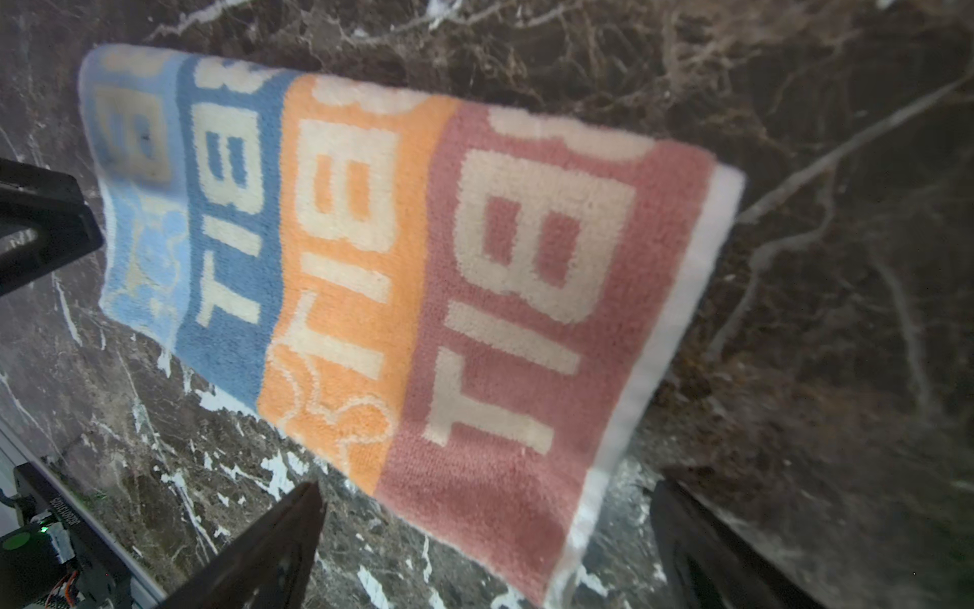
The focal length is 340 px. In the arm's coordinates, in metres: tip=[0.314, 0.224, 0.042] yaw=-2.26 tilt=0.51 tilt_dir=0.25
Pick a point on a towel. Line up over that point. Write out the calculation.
Towel: pixel (427, 271)
Where the gripper would land: (502, 466)
Offset right in the image ≈ -0.023 m
Offset up in the image ≈ 0.058 m
Image right, in the arm's axes = (cos(yaw), sin(yaw)) = (cos(-2.26), sin(-2.26)) = (-0.636, -0.772)
Image up, in the arm's axes = (-sin(yaw), cos(yaw)) = (0.772, -0.636)
Move = offset right * image right + offset up * image up = -0.023 * (-0.636, -0.772) + 0.058 * (0.772, -0.636) = (0.059, -0.019) m
New position = tip + move = (0.314, 0.224) + (0.059, -0.019) = (0.373, 0.205) m
Distance to move = sqrt(0.059^2 + (-0.019)^2) = 0.062 m
Already lined up (within 0.02 m)? 0.062 >= 0.02, so no
